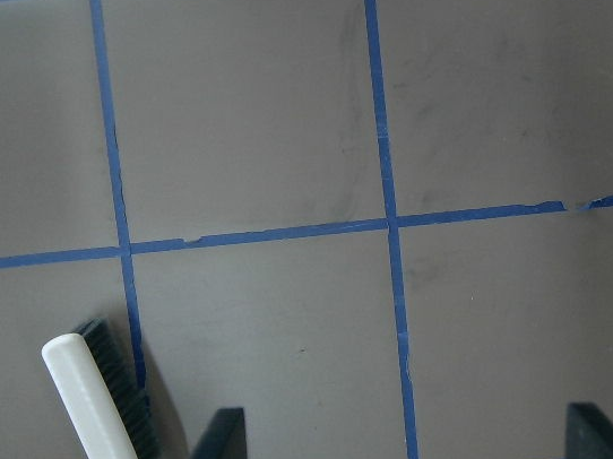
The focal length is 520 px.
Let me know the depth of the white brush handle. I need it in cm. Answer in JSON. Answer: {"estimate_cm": 42.9}
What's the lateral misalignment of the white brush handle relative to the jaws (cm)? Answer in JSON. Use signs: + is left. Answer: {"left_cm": 24.2}
